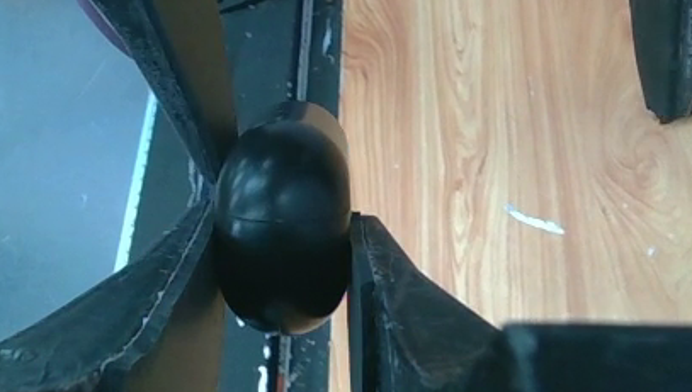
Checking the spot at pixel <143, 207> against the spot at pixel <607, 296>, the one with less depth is the spot at pixel <607, 296>.
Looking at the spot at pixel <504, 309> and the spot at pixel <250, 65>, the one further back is the spot at pixel <250, 65>.
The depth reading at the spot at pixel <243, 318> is 126 millimeters.
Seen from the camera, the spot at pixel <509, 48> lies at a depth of 410 millimeters.
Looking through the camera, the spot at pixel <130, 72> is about 578 millimeters away.
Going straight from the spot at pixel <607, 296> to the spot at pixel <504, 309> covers 47 millimeters.
